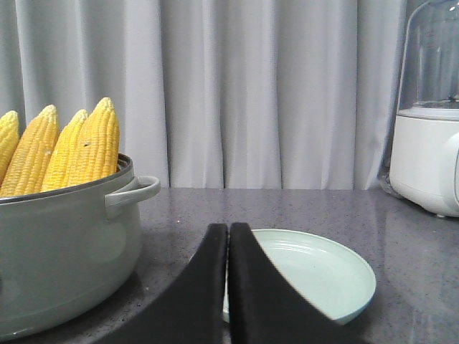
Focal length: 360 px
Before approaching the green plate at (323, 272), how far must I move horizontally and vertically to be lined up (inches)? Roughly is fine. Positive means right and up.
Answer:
4, -7
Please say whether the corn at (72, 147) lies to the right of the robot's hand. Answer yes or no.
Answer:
No.
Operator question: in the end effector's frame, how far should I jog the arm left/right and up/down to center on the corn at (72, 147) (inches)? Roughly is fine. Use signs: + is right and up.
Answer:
-7, -3
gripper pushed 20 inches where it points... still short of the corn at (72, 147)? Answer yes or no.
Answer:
No.
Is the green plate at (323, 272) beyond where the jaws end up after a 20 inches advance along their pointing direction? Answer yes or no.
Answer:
No.
